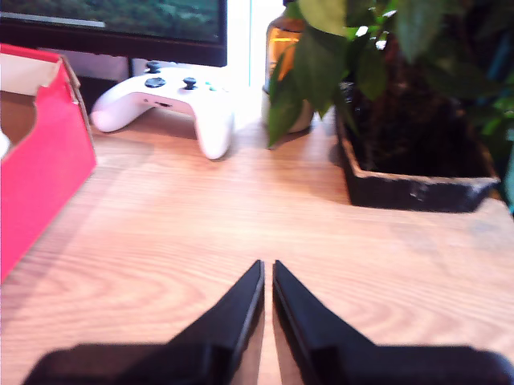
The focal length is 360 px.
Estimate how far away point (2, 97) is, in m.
0.310
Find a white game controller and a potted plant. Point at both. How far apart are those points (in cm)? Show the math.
White game controller: pixel (159, 88), depth ≈ 38.3 cm
Potted plant: pixel (413, 72), depth ≈ 32.1 cm
Gap in the image plane ≈ 23.9 cm
Depth gap = 38.3 - 32.1 = 6.2 cm
Straight-line distance = √(gap in the image plane² + depth gap²) = √(23.9² + 6.2²) = 24.7 cm
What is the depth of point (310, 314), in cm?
9.1
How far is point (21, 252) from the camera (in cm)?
27.2
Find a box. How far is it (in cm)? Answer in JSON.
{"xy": [49, 160], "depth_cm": 28.1}
